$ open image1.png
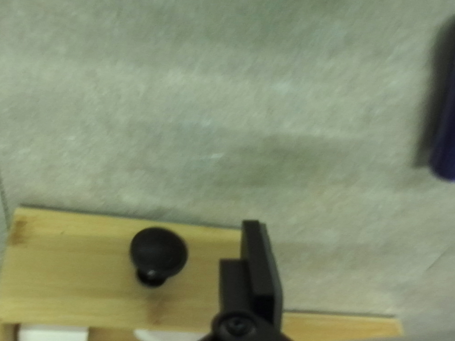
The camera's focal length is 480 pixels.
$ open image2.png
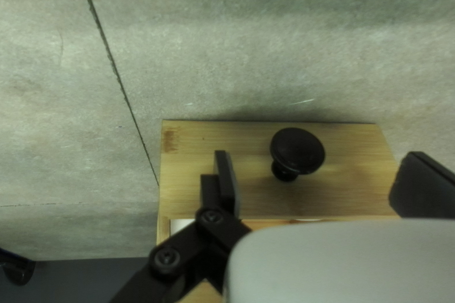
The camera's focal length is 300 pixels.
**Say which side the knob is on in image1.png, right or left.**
Left.

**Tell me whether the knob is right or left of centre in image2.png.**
Right.

